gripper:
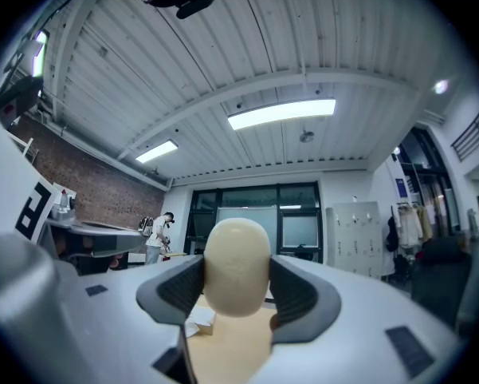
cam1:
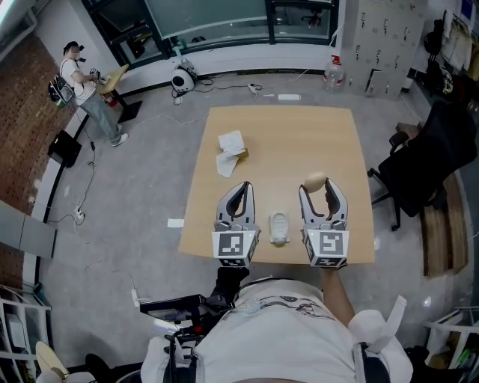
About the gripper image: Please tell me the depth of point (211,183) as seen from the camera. 3.19m.
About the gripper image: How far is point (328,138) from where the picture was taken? 1.70m.
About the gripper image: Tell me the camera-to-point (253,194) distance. 3.06m.
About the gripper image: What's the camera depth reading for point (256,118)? 1.19m.
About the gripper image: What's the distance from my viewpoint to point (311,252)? 2.10m.
